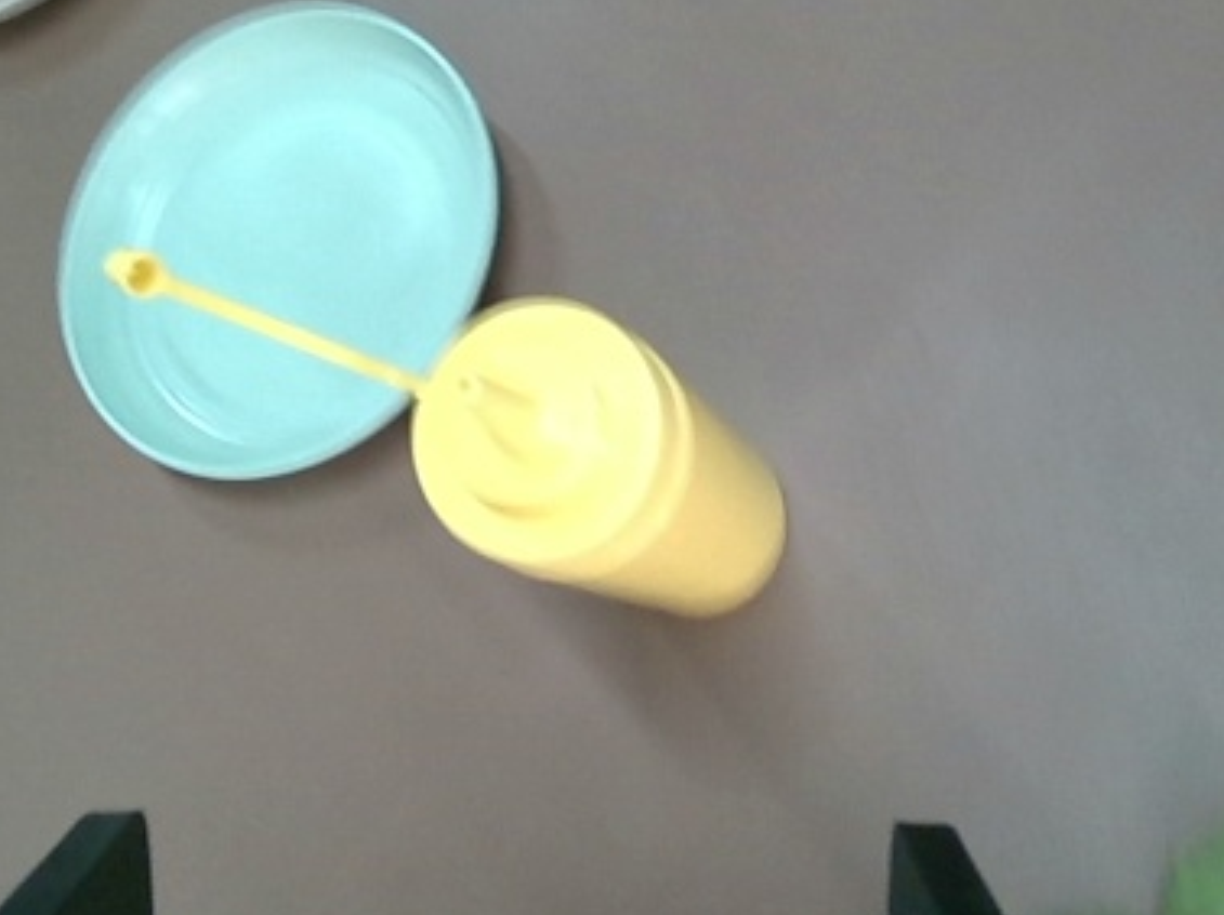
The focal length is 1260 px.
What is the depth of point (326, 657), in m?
0.48
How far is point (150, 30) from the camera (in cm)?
58.4
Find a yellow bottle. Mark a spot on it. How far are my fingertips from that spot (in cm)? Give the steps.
Where the fingertips would meet: at (532, 852), depth ≈ 16.4 cm
Yellow bottle: at (566, 455), depth ≈ 27.7 cm
Forward = object depth − fingertip depth = 27.7 − 16.4 = 11.3 cm
Right of the fingertips ≈ 0.0 cm
Down from the fingertips ≈ -4.6 cm
Total distance = √(forward² + right² + down²) = √(11.3² + 0.0² + (-4.6)²) = 12.2 cm
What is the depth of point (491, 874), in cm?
43.6
